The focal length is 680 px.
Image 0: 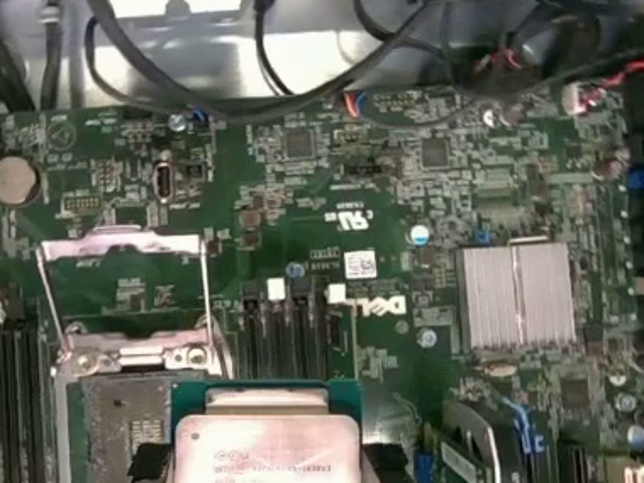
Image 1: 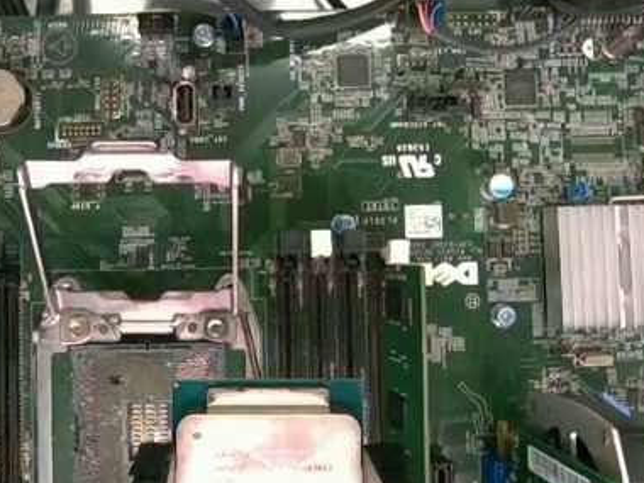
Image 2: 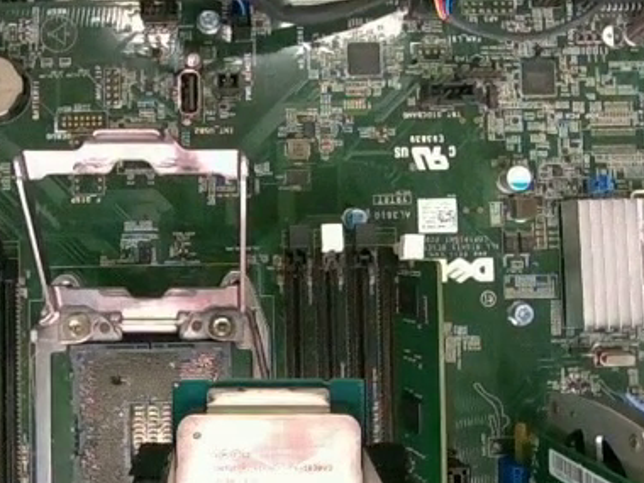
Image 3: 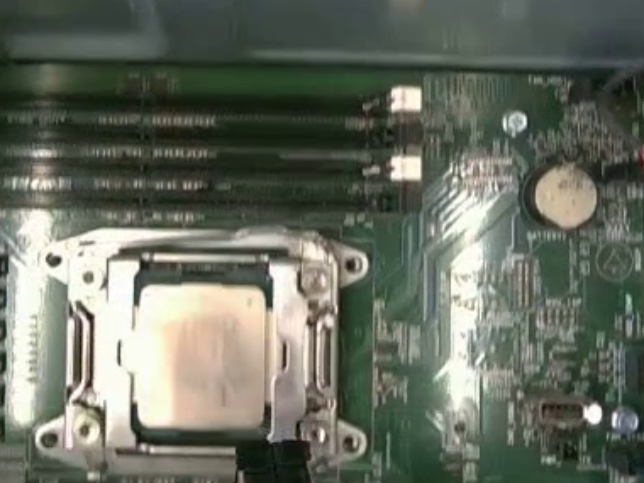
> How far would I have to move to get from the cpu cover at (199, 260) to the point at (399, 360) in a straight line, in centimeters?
about 7.0 cm
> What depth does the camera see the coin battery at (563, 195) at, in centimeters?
about 22.1 cm
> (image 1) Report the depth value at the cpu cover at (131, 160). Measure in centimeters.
about 22.0 cm
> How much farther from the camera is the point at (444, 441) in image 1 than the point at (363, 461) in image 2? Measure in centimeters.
8.1 cm
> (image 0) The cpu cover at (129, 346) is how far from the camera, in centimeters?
about 27.2 cm
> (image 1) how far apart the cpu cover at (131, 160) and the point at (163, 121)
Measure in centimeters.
about 1.8 cm
